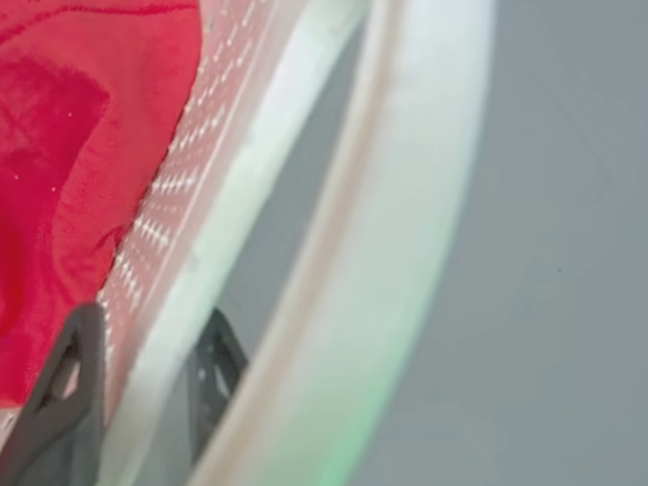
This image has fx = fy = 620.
Q1. What's the distance to the spot at (521,120) from the camera position?
(A) 79.5 cm (B) 47.7 cm (C) 132.5 cm (D) 220.7 cm
A1. (B) 47.7 cm

Q2. please estimate depth for the spot at (597,186)
(A) 49.6 cm (B) 33.9 cm
A2. (A) 49.6 cm

Q3. Camera distance of the spot at (540,173)?
(A) 48.0 cm (B) 79.6 cm (C) 131.9 cm (D) 28.9 cm
A3. (A) 48.0 cm

